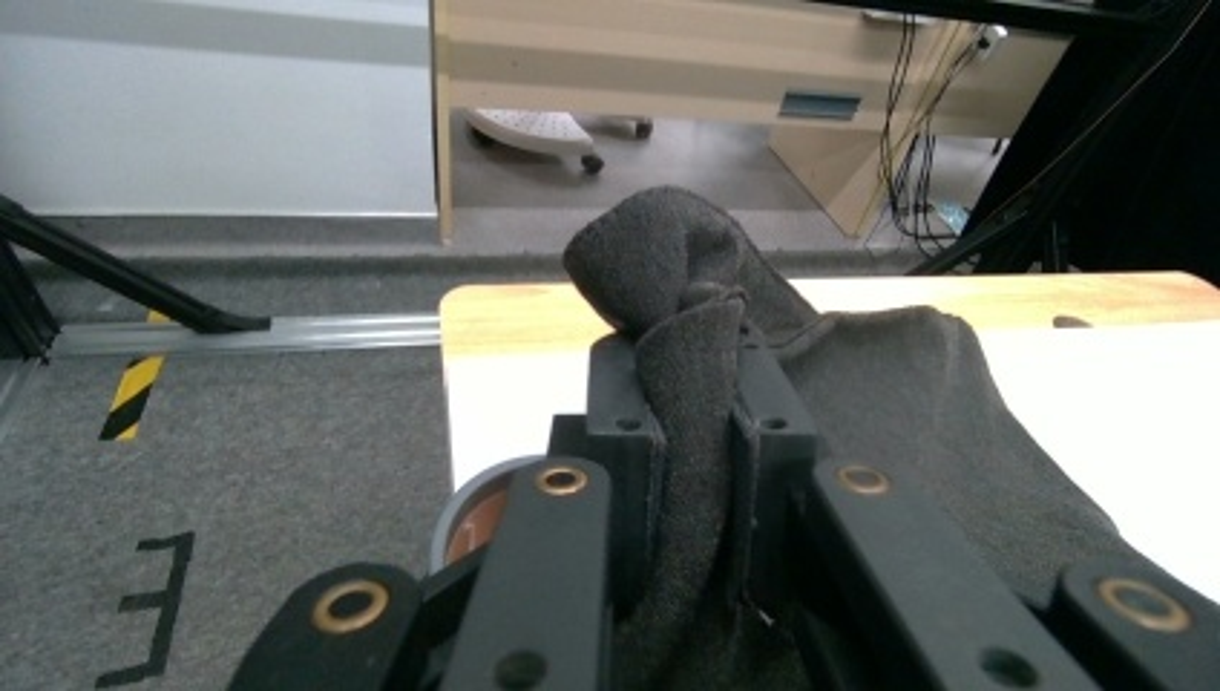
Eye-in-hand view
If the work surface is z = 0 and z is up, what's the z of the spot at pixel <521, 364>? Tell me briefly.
Its height is 0.0 centimetres.
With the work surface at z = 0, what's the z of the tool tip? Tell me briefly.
I'd estimate 18.1 centimetres.
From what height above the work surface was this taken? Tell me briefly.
It's 25.4 centimetres up.
